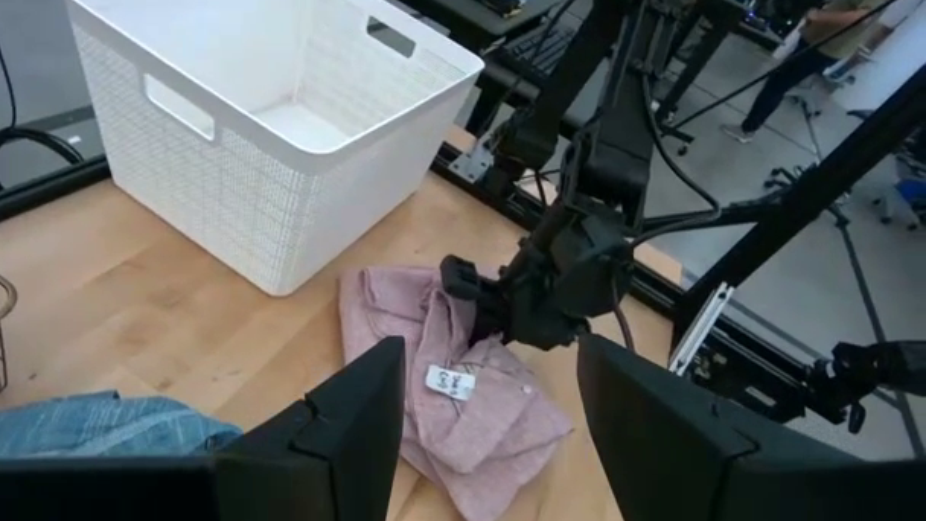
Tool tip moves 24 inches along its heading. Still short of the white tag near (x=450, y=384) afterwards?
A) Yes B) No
B) No

